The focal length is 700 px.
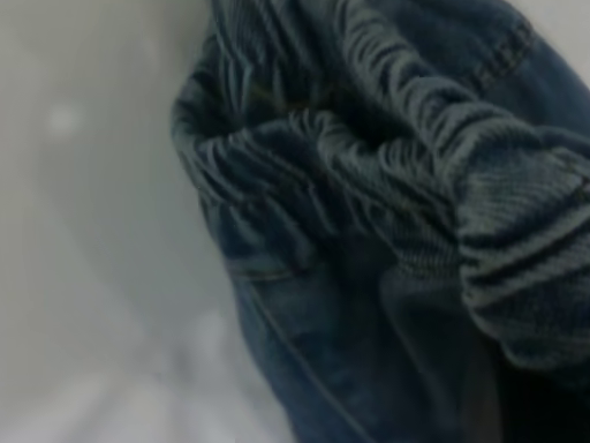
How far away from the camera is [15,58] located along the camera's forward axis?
18.3 cm

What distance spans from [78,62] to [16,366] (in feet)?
0.28

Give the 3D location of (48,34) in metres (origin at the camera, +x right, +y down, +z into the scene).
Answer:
(-0.065, -0.050, 0.187)

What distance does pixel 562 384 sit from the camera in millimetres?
109

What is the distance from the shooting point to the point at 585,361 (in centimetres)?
11.0

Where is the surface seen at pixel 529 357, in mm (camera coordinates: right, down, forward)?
(37, 21, 113)

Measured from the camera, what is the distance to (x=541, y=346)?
4.57 inches

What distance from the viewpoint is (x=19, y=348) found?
0.19 meters

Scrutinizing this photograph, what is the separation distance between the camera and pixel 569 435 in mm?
96

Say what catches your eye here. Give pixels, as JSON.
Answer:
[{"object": "gathered elastic waistband", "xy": [364, 150]}]

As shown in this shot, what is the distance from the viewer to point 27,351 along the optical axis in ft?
0.63

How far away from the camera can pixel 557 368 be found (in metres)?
0.11
